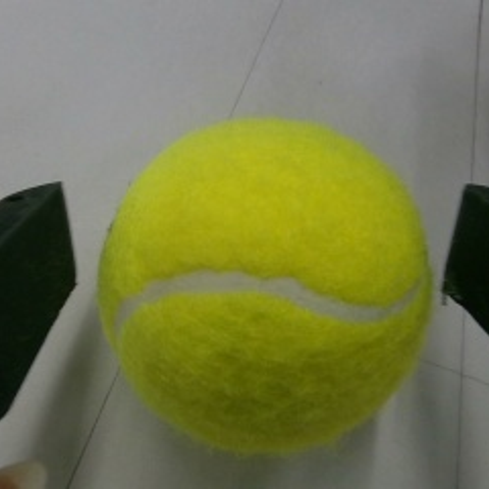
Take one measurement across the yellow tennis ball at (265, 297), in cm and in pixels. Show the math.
Actual span ≈ 5.7 cm
Edge pixels: (256, 121), (273, 450)
Span in the image = √((273 − 256)² + (450 − 121)²) = 329 px
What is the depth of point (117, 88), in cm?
15.9
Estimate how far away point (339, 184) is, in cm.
7.1
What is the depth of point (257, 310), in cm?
6.3
